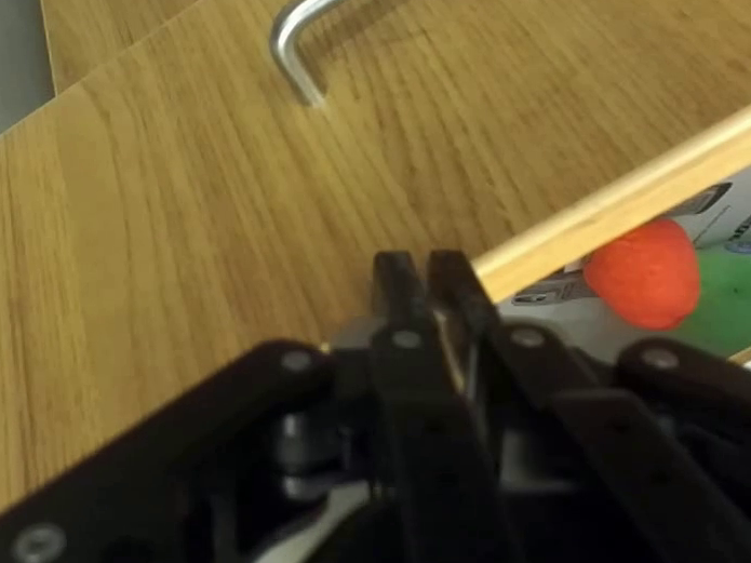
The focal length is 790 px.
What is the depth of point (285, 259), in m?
0.202
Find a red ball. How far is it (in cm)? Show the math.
Location: (641, 268)
Opposite edges: (608, 303), (695, 256)
Apparent span = √((695 − 608)² + (303 − 256)²) = 99 px
Real span ≈ 4.7 cm
Distance = focal length × real span / apparent span = 790 × 4.7 / 99 = 37.5 cm
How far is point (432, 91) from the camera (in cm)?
20.3
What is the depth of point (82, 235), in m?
0.244
